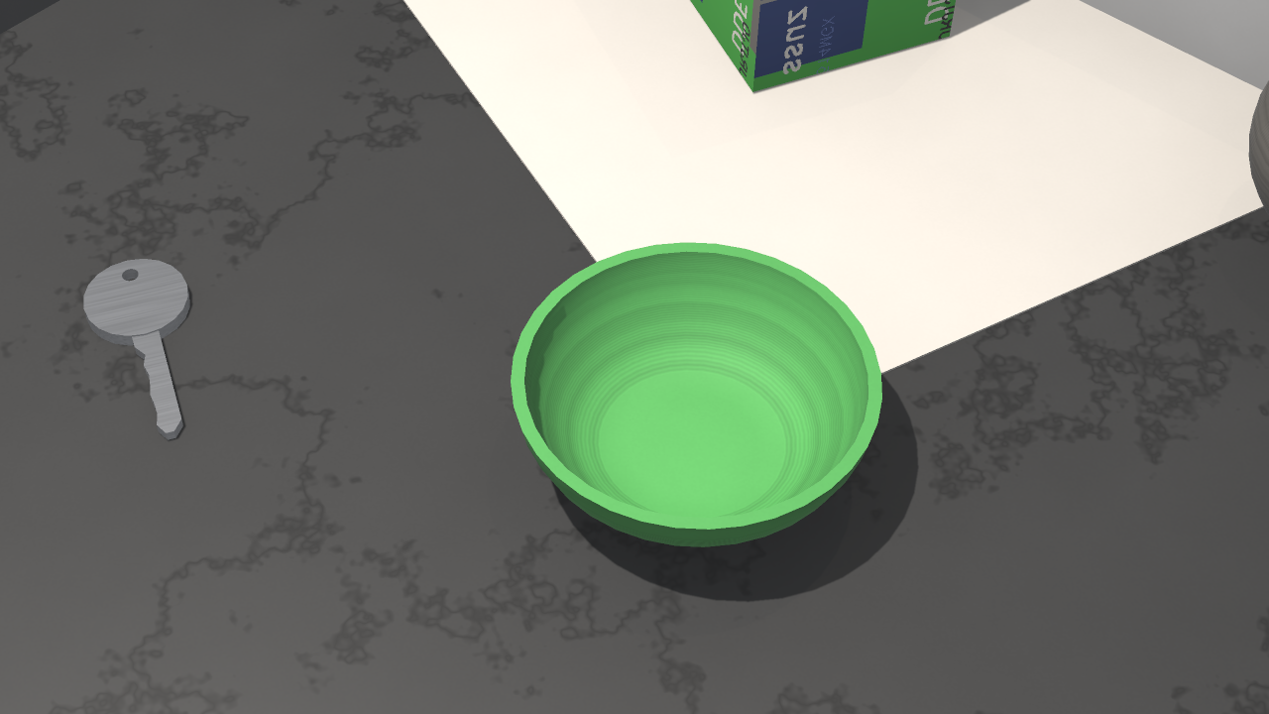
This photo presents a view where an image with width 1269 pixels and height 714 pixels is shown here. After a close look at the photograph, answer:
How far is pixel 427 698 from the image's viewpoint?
1.411 ft

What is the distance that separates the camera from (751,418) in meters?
0.474

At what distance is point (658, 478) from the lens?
463 mm

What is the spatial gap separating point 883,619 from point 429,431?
0.114 metres

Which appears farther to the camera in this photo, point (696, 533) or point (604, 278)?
point (604, 278)

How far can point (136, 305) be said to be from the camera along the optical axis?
495 mm

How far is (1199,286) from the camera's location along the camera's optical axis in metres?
0.510

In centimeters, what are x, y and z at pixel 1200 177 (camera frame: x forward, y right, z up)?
(53.5, 14.8, 4.7)

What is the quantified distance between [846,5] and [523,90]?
89 millimetres

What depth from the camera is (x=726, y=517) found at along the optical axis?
0.427 m

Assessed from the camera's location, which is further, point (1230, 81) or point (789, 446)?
point (1230, 81)

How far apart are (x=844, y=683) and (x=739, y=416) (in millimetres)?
72

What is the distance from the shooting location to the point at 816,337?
47.3cm

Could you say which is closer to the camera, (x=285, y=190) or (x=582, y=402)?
(x=582, y=402)

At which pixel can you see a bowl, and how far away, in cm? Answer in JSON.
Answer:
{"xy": [696, 393], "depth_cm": 47.9}

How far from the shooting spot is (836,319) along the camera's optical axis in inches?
18.34

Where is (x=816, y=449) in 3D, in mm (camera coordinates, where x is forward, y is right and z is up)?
(463, 41, -21)

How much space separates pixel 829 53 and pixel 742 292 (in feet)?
0.335
